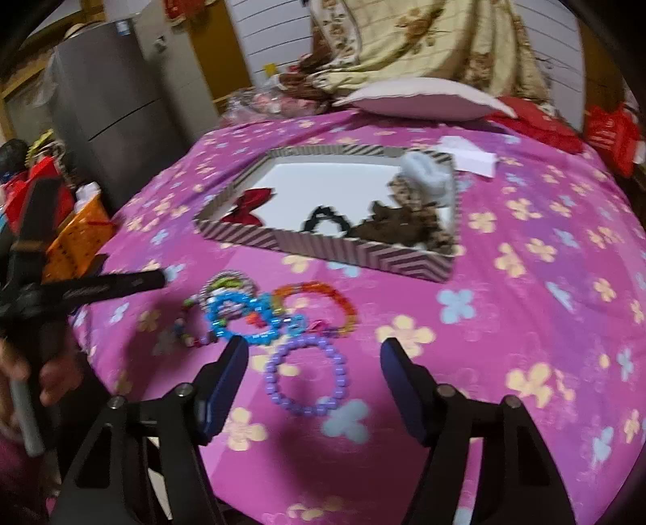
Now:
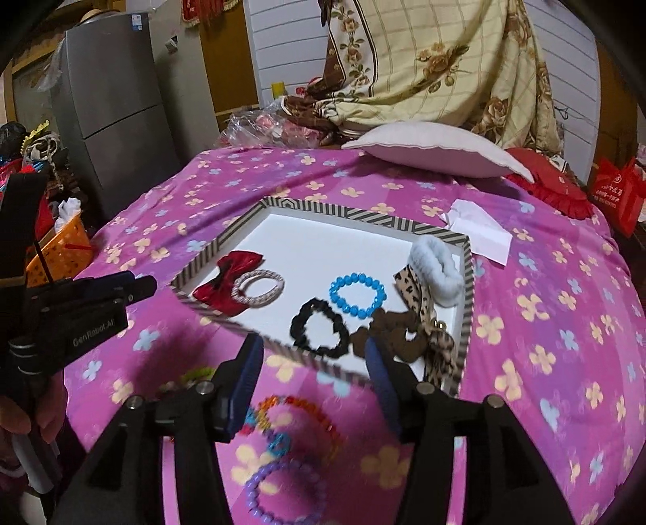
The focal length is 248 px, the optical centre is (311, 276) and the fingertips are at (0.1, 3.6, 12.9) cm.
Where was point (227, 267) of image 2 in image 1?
[243, 201]
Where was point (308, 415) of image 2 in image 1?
[323, 295]
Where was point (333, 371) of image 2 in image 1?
[341, 247]
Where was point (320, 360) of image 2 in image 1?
[328, 238]
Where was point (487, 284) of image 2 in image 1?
[476, 190]
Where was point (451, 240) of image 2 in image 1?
[438, 159]
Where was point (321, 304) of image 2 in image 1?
[325, 211]
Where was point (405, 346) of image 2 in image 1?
[402, 227]
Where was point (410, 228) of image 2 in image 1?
[399, 154]
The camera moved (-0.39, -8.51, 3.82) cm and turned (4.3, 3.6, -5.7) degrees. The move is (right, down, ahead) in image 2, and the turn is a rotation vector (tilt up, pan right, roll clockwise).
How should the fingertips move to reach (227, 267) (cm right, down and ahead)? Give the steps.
Match in image 1: (243, 201)
Lens distortion: too large to triangulate
Depth ≈ 30.8 cm
Right of the camera ≈ -11.0 cm
Down from the camera ≈ -1.1 cm
From the fingertips = (right, down, depth) - fingertips = (-11.0, -1.1, 30.8) - (0.1, 3.6, 12.9) = (-11.1, -4.7, 17.9) cm
Would closing now pinch that exact spot? no
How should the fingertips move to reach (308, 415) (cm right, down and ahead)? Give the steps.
Match in image 1: (323, 295)
Lens distortion: too large to triangulate
Depth ≈ 19.0 cm
Right of the camera ≈ -0.3 cm
Down from the camera ≈ 12.0 cm
From the fingertips = (right, down, depth) - fingertips = (-0.3, 12.0, 19.0) - (0.1, 3.6, 12.9) = (-0.4, 8.4, 6.1) cm
Would closing now pinch that exact spot? no
